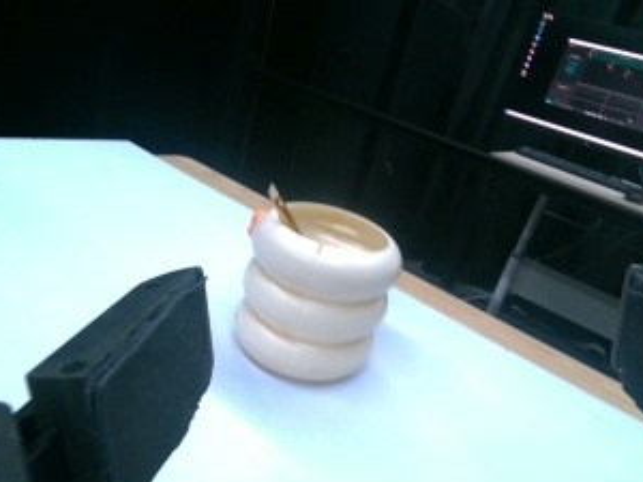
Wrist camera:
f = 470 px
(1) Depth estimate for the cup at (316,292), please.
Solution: It's roughly 28.5 centimeters from the lens.
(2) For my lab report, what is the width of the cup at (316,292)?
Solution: Maybe 9.8 centimeters.
